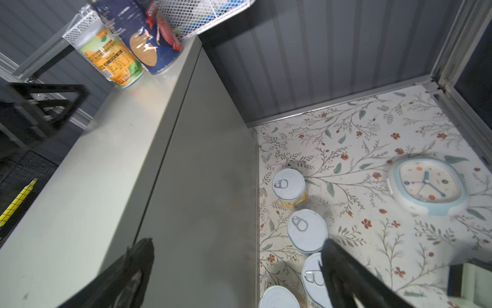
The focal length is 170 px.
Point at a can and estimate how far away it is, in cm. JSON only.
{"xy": [289, 187], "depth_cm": 39.5}
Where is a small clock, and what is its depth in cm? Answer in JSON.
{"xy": [428, 188], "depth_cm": 31.4}
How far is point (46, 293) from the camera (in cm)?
13.3
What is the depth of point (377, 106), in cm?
46.7
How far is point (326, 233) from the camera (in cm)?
32.0
